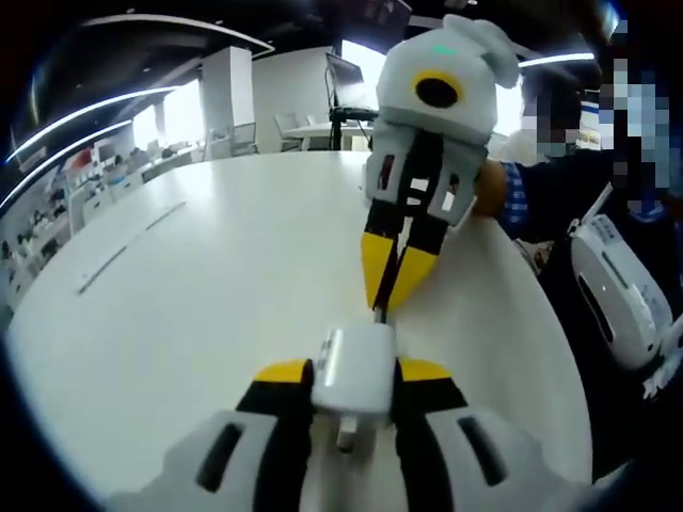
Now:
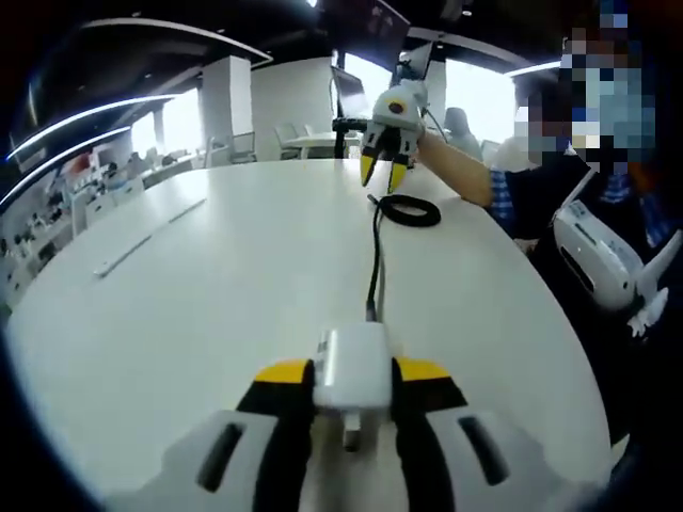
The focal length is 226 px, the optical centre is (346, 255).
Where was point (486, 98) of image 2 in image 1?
hidden
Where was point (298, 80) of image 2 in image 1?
[300, 70]
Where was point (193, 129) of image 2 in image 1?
[194, 120]
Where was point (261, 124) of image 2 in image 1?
[262, 114]
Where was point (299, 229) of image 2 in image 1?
[269, 242]
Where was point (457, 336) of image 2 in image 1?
hidden
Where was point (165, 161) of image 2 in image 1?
[165, 154]
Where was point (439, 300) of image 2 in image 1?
[423, 351]
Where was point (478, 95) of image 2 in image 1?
hidden
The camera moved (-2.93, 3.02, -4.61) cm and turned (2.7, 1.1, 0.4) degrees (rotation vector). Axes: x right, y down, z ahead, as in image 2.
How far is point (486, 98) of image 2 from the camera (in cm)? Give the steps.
Match in image 1: hidden, so can't triangulate
Depth: about 300.3 cm
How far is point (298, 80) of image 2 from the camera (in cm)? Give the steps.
Match in image 1: (300, 70)
Lens distortion: too large to triangulate
Depth: about 350.0 cm
